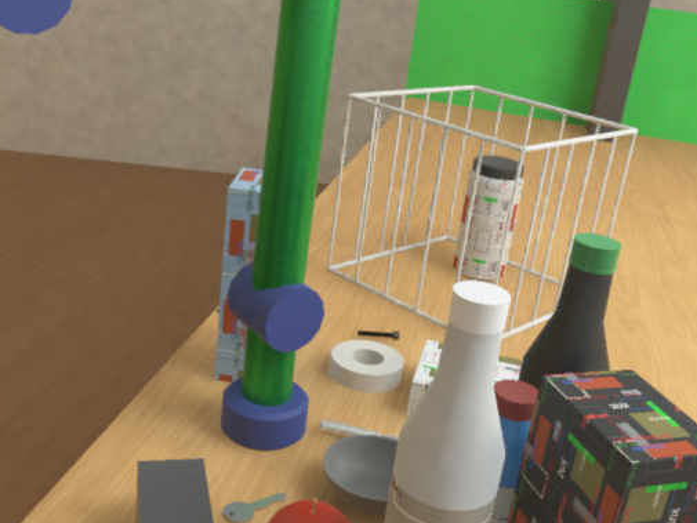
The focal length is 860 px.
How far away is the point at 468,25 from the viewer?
2136 millimetres

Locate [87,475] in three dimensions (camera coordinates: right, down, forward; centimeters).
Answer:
(-19.3, 15.8, 63.4)

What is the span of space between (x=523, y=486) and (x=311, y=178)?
10.24 inches

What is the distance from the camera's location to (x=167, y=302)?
9.181 feet

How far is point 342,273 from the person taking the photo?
1041 millimetres

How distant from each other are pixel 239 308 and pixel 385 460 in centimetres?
16.6

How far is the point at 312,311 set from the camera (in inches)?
26.09

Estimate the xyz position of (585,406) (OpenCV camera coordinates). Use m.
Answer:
(0.131, 0.080, 0.473)

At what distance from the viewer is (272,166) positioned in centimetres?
62.1

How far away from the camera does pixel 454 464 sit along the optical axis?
45.3 centimetres

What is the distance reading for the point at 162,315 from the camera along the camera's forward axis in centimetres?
271.0

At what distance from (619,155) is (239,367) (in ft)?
4.437

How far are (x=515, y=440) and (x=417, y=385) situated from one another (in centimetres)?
21.9

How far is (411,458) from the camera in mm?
463

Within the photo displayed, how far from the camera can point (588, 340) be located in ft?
1.826

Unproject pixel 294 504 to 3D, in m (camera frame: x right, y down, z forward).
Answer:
(-0.034, 0.155, 0.547)

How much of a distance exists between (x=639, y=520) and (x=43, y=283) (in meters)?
2.639
